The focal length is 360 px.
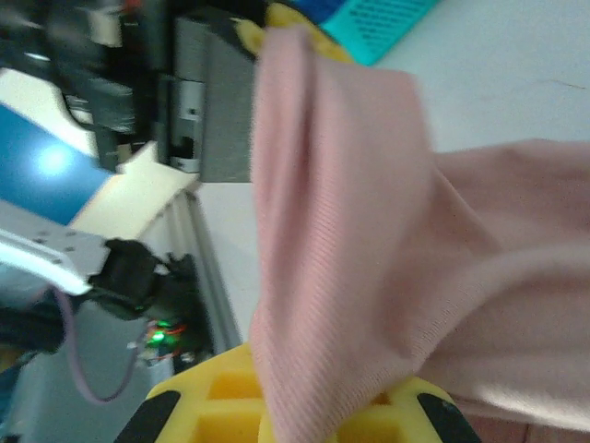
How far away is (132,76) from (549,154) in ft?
0.932

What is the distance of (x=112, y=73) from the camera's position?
12.3cm

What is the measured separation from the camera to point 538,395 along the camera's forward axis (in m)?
0.190

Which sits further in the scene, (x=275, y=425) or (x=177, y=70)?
(x=177, y=70)

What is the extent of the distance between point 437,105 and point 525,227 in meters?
0.204

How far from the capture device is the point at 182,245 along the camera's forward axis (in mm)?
637

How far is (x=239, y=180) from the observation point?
0.470 ft

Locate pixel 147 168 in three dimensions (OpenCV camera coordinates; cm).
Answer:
(-28.8, -10.5, 71.7)

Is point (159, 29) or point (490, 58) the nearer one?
point (159, 29)

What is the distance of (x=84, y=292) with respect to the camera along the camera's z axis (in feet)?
1.367

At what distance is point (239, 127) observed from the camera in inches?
5.10

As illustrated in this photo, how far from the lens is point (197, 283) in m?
0.540

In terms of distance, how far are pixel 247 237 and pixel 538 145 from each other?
0.362 metres

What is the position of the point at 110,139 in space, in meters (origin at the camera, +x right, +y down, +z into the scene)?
(-0.069, -0.031, 0.135)

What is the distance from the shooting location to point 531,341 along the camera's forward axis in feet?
0.675

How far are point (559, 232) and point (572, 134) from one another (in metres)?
0.106

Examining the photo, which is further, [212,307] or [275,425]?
[212,307]
